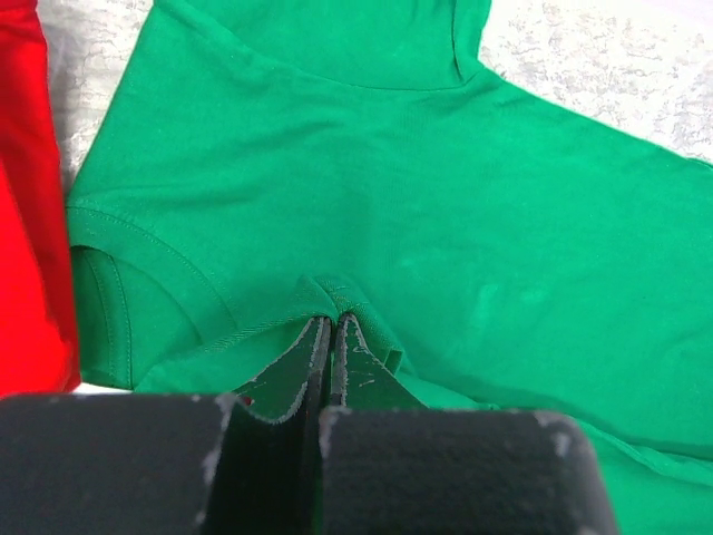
> Report the depth value at point (497, 390). Give it in centimetres. Round it.
29 centimetres
> Depth comparison between point (124, 371) and point (676, 219): which is farther?
Point (676, 219)
> Which of the two, point (638, 418) or point (247, 247), is further from the camera?
Point (638, 418)
> At what distance from the camera does point (509, 234) appear, in centimetres? Round it.
30 centimetres
> What distance is point (498, 231) from the camera at, in centimetres? Round it.
30 centimetres
